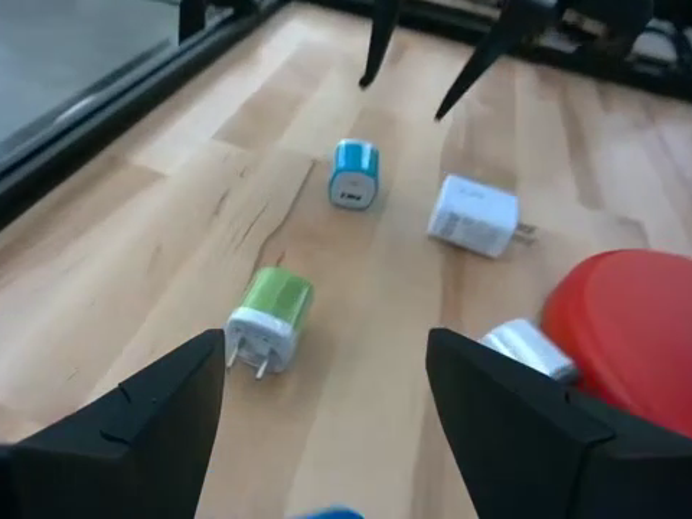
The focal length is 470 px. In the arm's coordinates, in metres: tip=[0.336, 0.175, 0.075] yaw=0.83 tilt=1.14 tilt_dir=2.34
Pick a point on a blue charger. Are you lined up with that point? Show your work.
Blue charger: pixel (352, 180)
Where the gripper would land if lowered straight down: (288, 484)
Offset right in the picture: about 0.036 m
Offset up in the picture: about 0.168 m
Picture right, in the arm's axes = (cos(yaw), sin(yaw)) = (cos(0.83), sin(0.83)) = (0.675, 0.738)
Picture up, in the arm's axes = (-sin(yaw), cos(yaw)) = (-0.738, 0.675)
Move = offset right * picture right + offset up * picture up = 0.036 * (0.675, 0.738) + 0.168 * (-0.738, 0.675) = (-0.100, 0.140) m
New position = tip + move = (0.336, 0.175) + (-0.100, 0.140) = (0.236, 0.315) m
Distance to move = sqrt((-0.100)^2 + 0.140^2) = 0.172 m
Lined up (within 0.02 m)? 0.172 >= 0.02, so no
